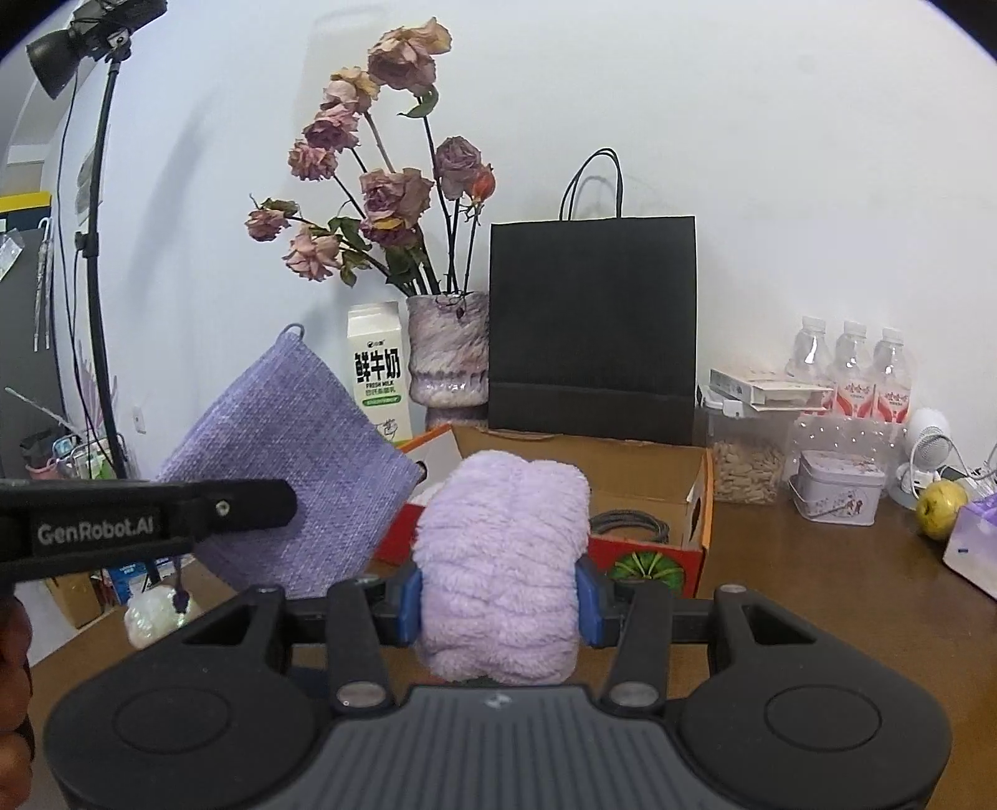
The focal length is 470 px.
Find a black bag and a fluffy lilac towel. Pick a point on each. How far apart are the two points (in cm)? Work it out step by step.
Black bag: pixel (593, 302), depth ≈ 50.3 cm
Fluffy lilac towel: pixel (503, 535), depth ≈ 11.6 cm
Offset across the image ≈ 21.6 cm
Depth offset = 50.3 - 11.6 = 38.7 cm
Total distance = √(offset across the image² + depth offset²) = √(21.6² + 38.7²) = 44.3 cm
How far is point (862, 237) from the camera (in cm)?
42.5
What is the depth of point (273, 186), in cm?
75.3
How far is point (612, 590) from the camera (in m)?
0.10
